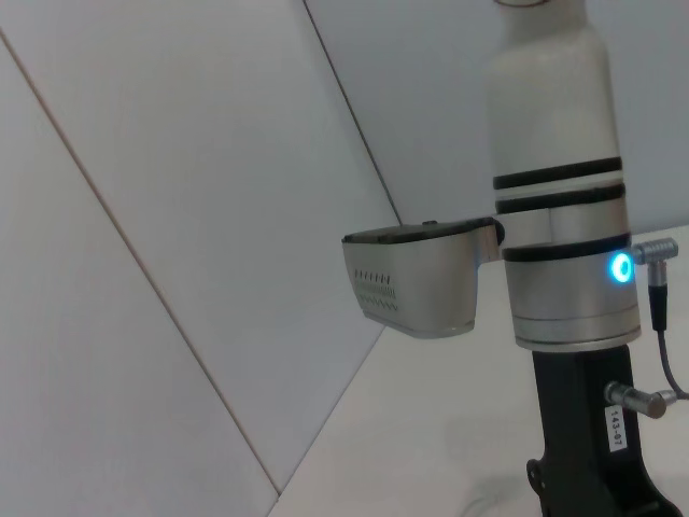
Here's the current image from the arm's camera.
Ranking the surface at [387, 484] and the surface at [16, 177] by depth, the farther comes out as the surface at [387, 484].
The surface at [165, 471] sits 482 millimeters from the camera.
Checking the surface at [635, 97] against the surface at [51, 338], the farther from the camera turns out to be the surface at [635, 97].
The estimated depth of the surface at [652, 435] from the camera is 466 millimeters.
